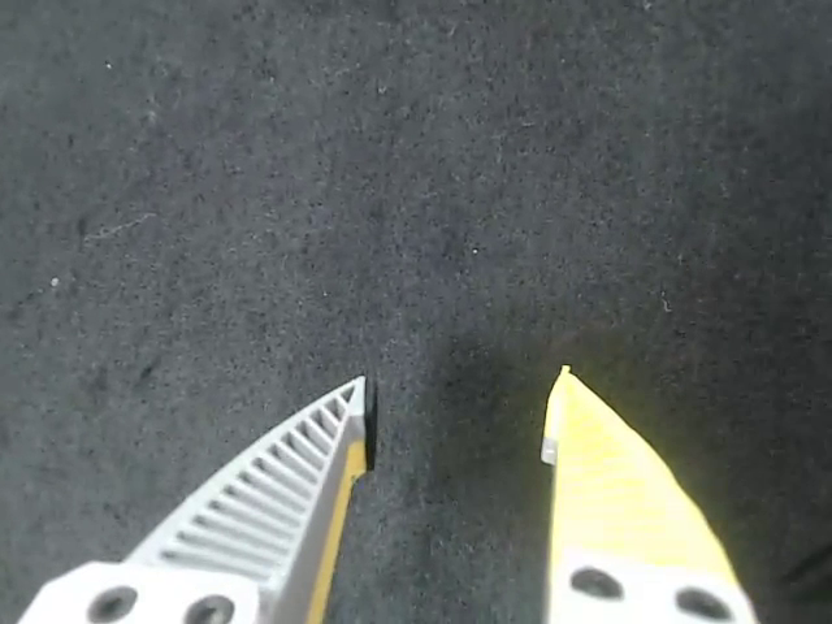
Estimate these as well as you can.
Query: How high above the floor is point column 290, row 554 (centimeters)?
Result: Approximately 6.7 centimetres
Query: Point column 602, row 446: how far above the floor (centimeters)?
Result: Approximately 3.8 centimetres
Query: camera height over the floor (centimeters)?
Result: Approximately 14.8 centimetres
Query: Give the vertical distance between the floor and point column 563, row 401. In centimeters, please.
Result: Approximately 2.5 centimetres
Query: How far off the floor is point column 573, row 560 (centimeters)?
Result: Approximately 6.5 centimetres
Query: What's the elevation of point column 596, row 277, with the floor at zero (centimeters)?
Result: Approximately 0.0 centimetres
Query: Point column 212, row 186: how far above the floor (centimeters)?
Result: Approximately 0.0 centimetres
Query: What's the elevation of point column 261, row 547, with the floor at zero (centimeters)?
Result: Approximately 6.6 centimetres
